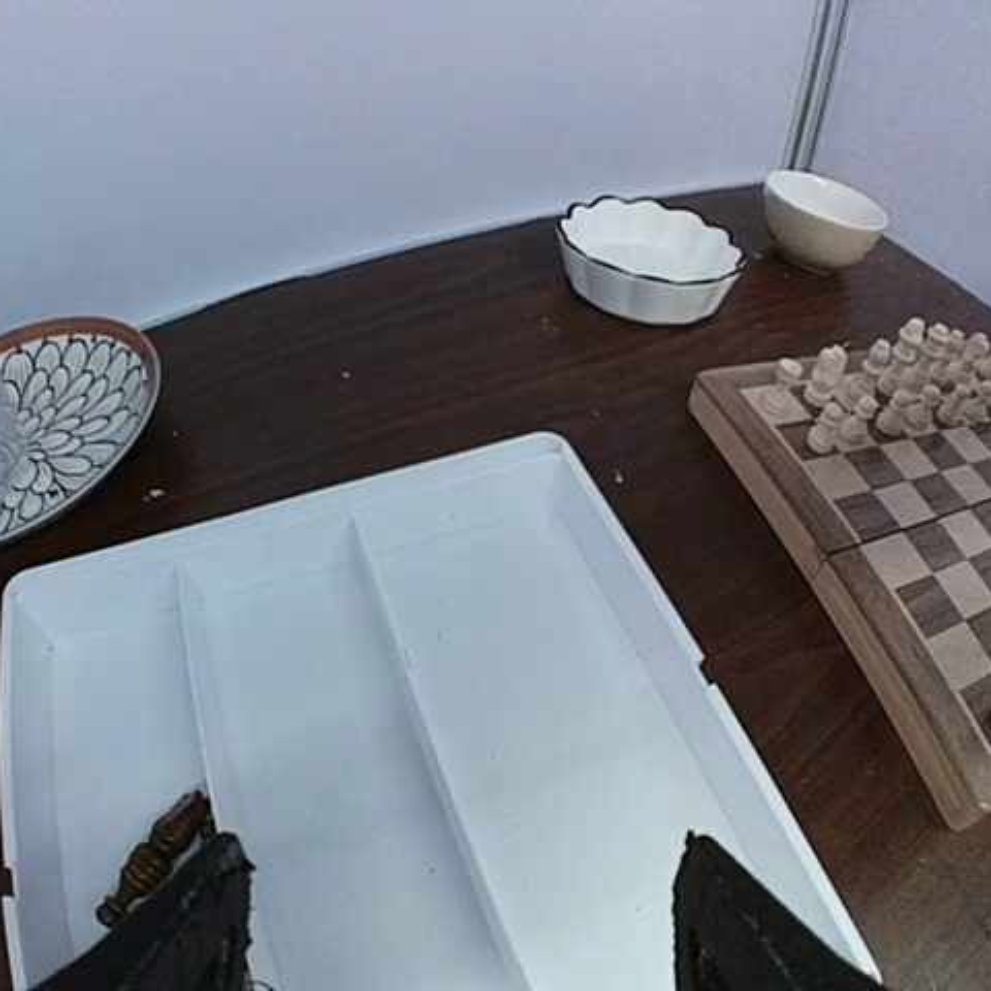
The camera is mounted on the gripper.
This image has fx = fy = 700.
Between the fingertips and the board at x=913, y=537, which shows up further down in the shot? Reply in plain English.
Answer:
The fingertips are further down in the shot.
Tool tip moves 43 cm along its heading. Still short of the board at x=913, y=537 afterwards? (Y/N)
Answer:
N
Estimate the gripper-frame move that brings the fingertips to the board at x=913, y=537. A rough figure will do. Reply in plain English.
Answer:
In the gripper's own frame, the offset from the fingertips to the board at x=913, y=537 is 23 cm to the right, 5 cm down and 21 cm forward.
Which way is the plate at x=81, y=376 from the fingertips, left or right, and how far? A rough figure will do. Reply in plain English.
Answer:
It comes to 25 cm to the left.
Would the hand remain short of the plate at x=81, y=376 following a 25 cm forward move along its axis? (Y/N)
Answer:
Y
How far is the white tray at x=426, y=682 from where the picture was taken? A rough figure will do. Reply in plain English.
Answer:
It's 28 cm away.
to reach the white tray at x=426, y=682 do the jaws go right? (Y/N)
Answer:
N
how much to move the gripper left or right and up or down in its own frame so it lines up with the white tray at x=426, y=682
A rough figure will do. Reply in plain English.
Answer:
Move 2 cm to the left and 9 cm down.
